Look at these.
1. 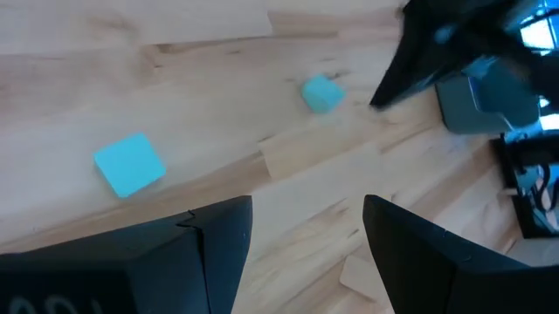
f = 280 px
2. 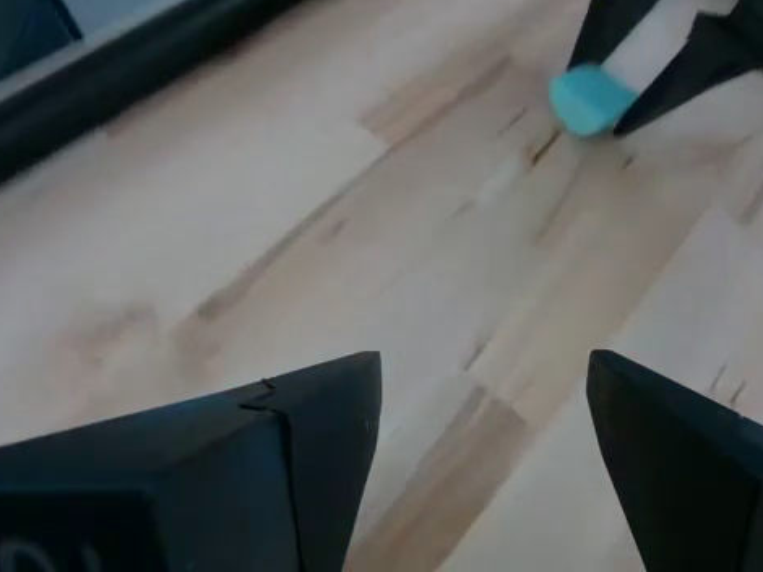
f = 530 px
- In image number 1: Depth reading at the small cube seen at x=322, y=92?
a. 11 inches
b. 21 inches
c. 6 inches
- a
